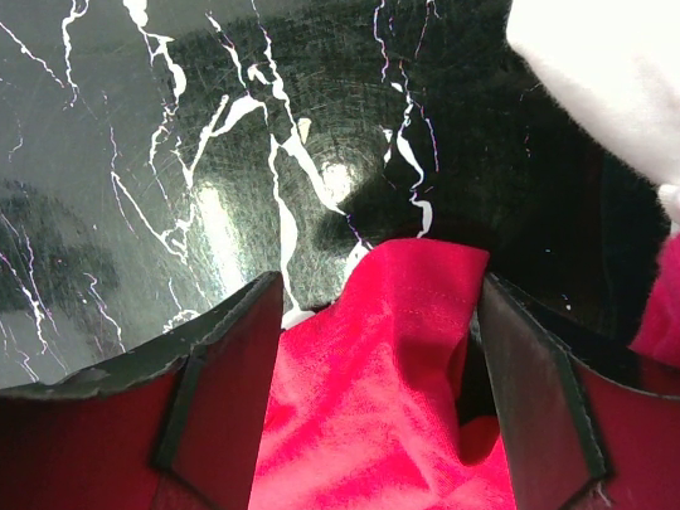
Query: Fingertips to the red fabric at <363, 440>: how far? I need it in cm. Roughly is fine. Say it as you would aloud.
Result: Six centimetres
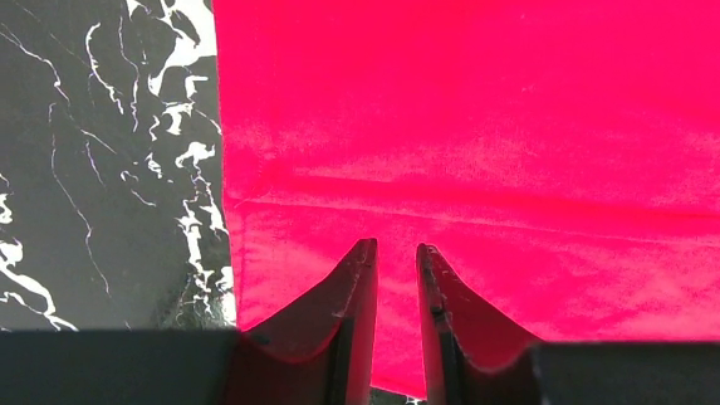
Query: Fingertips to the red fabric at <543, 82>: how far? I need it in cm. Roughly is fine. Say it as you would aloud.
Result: Nine centimetres
